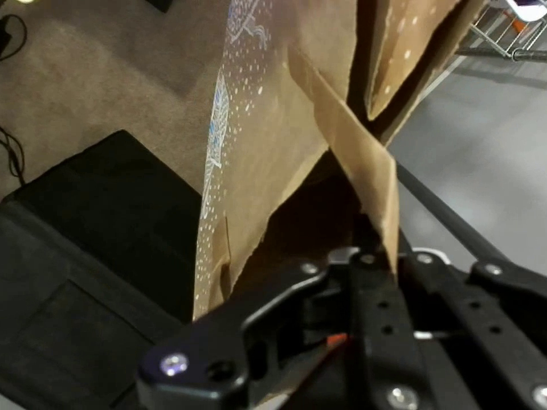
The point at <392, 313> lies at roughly 98 mm from the camera.
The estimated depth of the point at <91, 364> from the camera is 1148 mm.
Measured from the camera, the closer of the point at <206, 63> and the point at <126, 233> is the point at <126, 233>.
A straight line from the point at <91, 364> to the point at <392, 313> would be 1233 mm long.
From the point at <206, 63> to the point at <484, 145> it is 990 mm.
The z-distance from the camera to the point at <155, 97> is 1564 mm.
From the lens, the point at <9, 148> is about 1648 mm away.
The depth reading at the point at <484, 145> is 969 mm.
